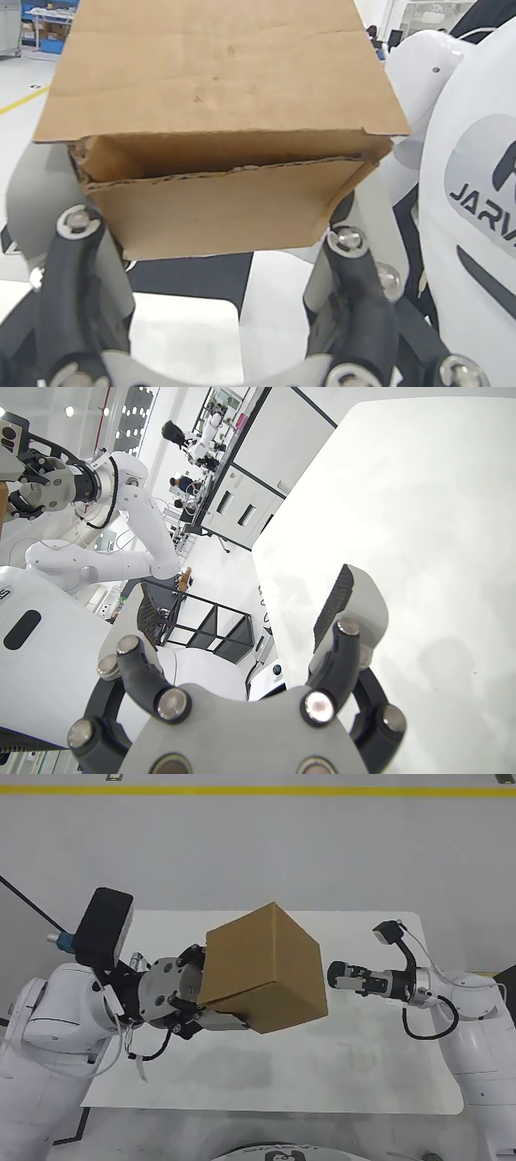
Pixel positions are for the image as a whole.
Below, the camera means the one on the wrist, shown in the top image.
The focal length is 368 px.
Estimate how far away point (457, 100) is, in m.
0.248
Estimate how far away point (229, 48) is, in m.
0.100
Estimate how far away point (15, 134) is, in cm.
314.1
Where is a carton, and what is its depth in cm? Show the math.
Position in the image: (214, 63)
Endpoints: (43, 108), (396, 96)
Apparent size = sqrt((396 - 43)^2 + (108 - 96)^2) = 353 px
Real size: about 8.7 cm
Depth = focal length * real size / apparent size = 368 * 8.7 / 353 = 9.1 cm
